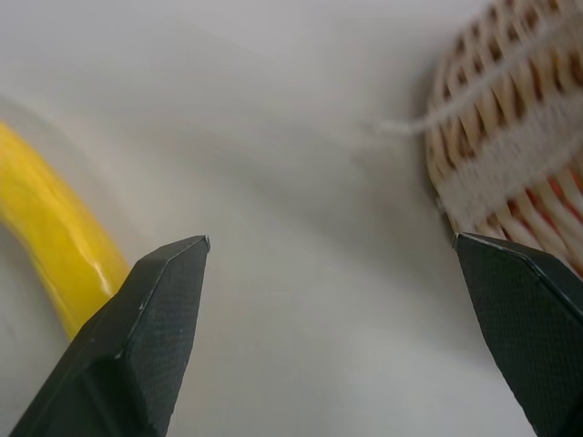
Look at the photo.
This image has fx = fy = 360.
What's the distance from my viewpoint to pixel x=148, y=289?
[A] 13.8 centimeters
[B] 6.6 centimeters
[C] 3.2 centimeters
B
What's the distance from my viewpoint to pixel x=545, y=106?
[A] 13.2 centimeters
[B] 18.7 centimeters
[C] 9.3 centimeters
A
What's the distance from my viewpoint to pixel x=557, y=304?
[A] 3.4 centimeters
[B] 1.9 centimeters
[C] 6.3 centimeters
C
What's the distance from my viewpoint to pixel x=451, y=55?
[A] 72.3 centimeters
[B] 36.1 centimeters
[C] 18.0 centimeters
C
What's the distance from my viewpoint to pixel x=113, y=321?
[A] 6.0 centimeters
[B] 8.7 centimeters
A
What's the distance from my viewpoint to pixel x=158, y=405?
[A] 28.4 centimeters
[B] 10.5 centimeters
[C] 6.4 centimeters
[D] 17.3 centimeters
C
